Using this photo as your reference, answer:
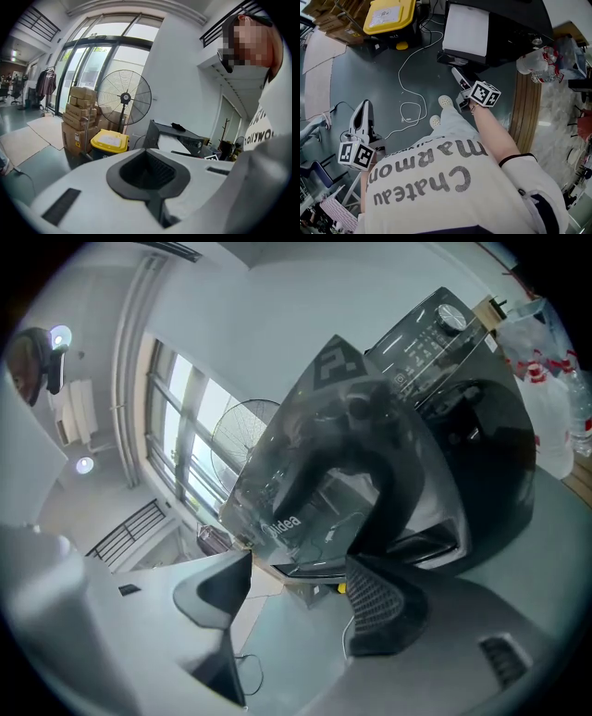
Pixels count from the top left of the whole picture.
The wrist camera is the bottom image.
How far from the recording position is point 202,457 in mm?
2196

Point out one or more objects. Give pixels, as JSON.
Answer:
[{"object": "control panel", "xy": [435, 331]}]

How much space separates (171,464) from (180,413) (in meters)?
1.72

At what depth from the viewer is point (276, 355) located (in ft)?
2.85

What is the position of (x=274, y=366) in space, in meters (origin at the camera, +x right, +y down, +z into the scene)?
(-0.177, -0.913, 0.919)

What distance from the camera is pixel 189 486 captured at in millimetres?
2810

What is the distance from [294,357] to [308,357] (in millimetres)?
107

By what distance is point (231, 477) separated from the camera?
6.736ft

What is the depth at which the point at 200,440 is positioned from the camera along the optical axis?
79.97 inches

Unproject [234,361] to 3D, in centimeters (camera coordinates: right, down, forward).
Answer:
(-56.2, -108.3, 97.4)

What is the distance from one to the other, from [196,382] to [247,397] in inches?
48.16

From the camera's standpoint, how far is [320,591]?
0.91m

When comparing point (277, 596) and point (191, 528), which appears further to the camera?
point (191, 528)

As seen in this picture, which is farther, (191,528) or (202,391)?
(191,528)

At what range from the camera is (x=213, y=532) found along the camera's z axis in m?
2.80

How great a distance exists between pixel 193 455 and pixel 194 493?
3.370 feet

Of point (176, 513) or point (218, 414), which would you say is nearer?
point (218, 414)

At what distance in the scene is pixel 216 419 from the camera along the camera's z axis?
1.75m
